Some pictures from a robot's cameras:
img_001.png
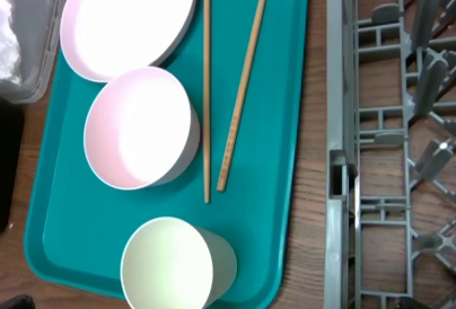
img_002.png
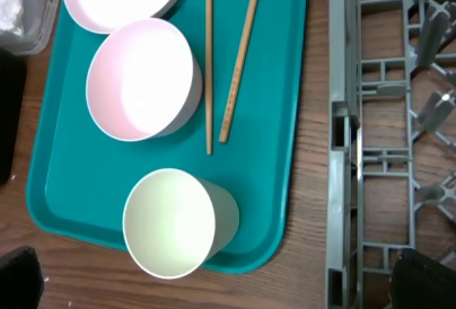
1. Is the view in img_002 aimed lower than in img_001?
Yes
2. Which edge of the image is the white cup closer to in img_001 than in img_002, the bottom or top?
Bottom
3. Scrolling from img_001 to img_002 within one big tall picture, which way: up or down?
Down
